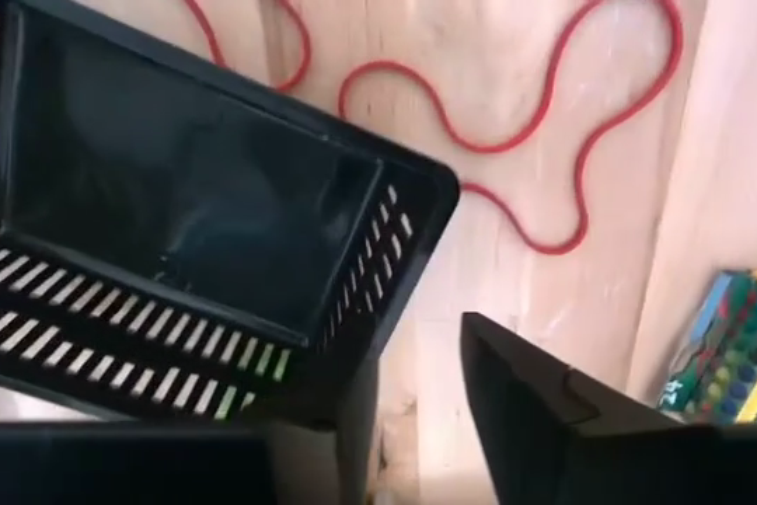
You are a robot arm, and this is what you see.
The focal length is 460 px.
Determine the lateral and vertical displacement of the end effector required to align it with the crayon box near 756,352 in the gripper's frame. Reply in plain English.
It needs 12.7cm right and 3.4cm down.
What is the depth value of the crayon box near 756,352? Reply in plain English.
The camera is 16.4cm from the crayon box near 756,352.
